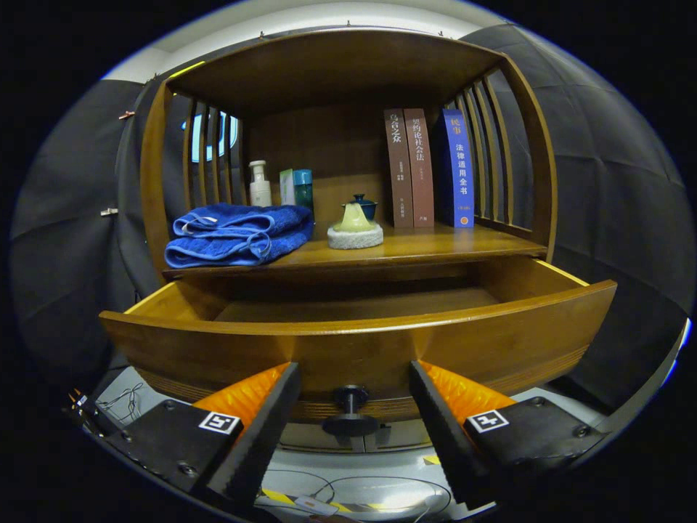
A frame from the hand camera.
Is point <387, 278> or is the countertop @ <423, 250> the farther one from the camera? Point <387, 278>.
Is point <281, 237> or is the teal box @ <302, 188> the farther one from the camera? The teal box @ <302, 188>.
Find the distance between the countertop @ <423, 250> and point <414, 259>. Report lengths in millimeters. ~25 mm.
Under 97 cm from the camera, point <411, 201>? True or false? True.
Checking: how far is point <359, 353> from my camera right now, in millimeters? ~127 mm.
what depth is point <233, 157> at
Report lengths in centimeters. ~49.3 cm.
